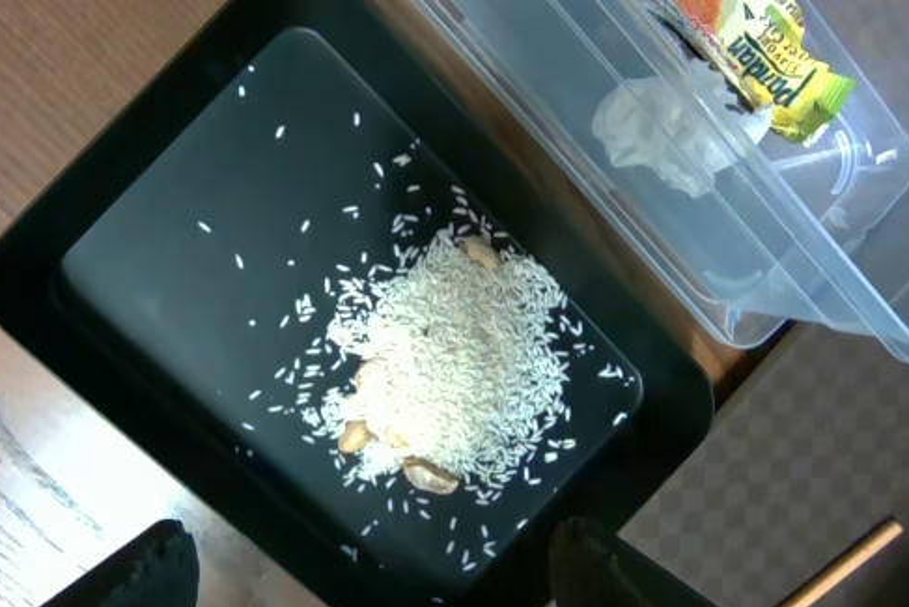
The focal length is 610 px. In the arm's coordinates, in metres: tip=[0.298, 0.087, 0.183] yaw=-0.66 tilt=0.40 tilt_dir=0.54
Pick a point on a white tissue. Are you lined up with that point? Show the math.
White tissue: pixel (656, 137)
Spot straight below the gripper: (305, 373)
Error right in the picture: about 0.138 m
Error up in the picture: about 0.102 m
Picture right, in the arm's axes = (cos(yaw), sin(yaw)) = (cos(-0.66), sin(-0.66)) = (0.790, -0.613)
Picture up, in the arm's axes = (-sin(yaw), cos(yaw)) = (0.613, 0.790)
Move = error right * picture right + error up * picture up = 0.138 * (0.790, -0.613) + 0.102 * (0.613, 0.790) = (0.172, -0.004) m
Goal = tip + move = (0.298, 0.087) + (0.172, -0.004) = (0.470, 0.083) m
Length of the move = sqrt(0.172^2 + (-0.004)^2) = 0.172 m
Lined up (within 0.02 m)? 0.172 >= 0.02, so no
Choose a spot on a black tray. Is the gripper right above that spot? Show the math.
Black tray: pixel (122, 292)
Spot straight below the gripper: (305, 373)
Error right in the picture: about -0.081 m
Error up in the picture: about 0.038 m
Picture right, in the arm's axes = (cos(yaw), sin(yaw)) = (cos(-0.66), sin(-0.66)) = (0.790, -0.613)
Picture up, in the arm's axes = (-sin(yaw), cos(yaw)) = (0.613, 0.790)
Move = error right * picture right + error up * picture up = -0.081 * (0.790, -0.613) + 0.038 * (0.613, 0.790) = (-0.041, 0.080) m
Goal = tip + move = (0.298, 0.087) + (-0.041, 0.080) = (0.257, 0.167) m
Length of the move = sqrt((-0.041)^2 + 0.080^2) = 0.090 m
Lined up (within 0.02 m)? 0.090 >= 0.02, so no
